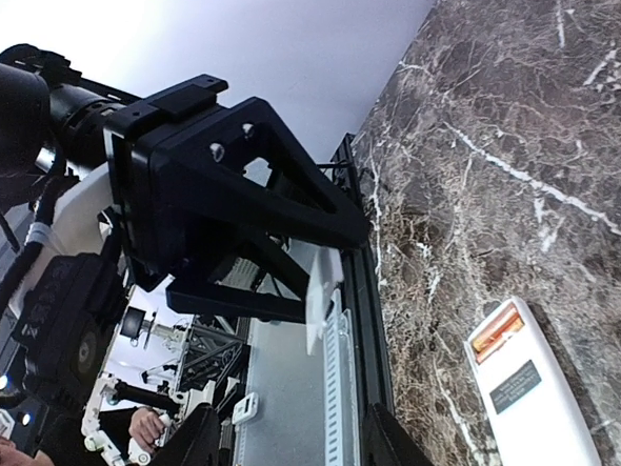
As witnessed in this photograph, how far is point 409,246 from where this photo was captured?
1.242ft

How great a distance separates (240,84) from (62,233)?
1.992 ft

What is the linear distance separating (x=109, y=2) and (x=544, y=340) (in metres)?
0.806

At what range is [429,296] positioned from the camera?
0.319 metres

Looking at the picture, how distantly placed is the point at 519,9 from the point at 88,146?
41.3cm

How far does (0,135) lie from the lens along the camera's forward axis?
0.368ft

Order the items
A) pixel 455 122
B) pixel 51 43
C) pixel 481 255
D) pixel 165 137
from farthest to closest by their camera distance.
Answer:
pixel 51 43
pixel 455 122
pixel 481 255
pixel 165 137

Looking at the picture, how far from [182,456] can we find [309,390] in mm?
441

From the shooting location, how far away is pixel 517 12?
0.297 meters

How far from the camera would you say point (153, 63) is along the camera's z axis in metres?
0.611

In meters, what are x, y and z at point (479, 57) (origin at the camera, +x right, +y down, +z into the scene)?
(0.196, -0.200, 0.351)

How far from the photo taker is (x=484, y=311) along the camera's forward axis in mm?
248

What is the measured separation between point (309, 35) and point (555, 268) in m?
0.563

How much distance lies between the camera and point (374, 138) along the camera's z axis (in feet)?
1.919

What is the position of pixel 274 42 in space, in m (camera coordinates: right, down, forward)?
(-0.063, -0.348, 0.595)

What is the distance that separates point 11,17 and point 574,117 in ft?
3.213

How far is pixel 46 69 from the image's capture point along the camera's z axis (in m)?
0.171

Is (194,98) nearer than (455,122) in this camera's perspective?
Yes

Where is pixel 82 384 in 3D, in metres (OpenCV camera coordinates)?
(-0.077, 0.052, 0.098)

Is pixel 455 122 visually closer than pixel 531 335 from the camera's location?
No

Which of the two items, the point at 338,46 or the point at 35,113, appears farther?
the point at 338,46

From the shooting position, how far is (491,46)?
332 millimetres

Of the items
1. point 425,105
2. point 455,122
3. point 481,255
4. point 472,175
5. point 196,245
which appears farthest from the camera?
point 425,105
